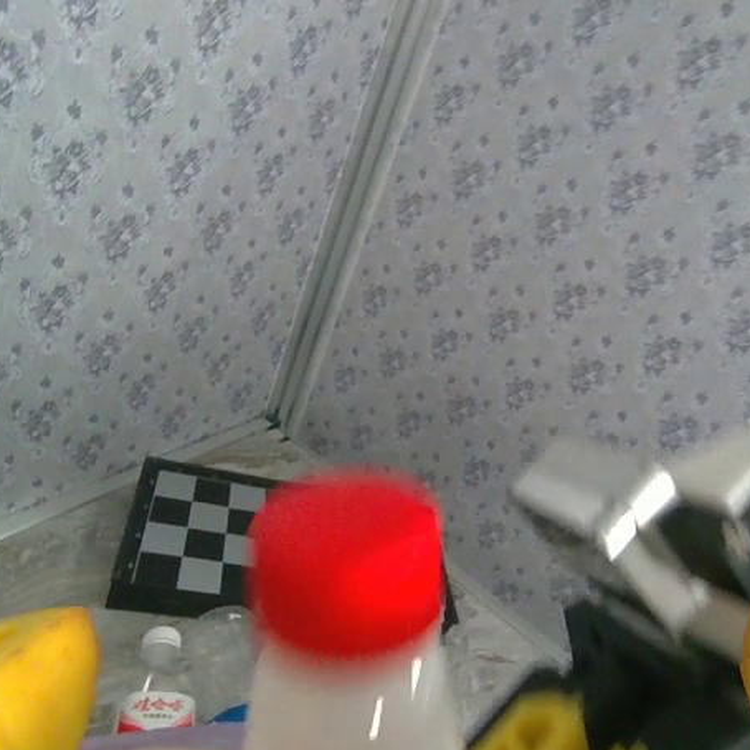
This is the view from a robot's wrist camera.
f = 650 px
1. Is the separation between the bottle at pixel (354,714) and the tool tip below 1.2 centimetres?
No
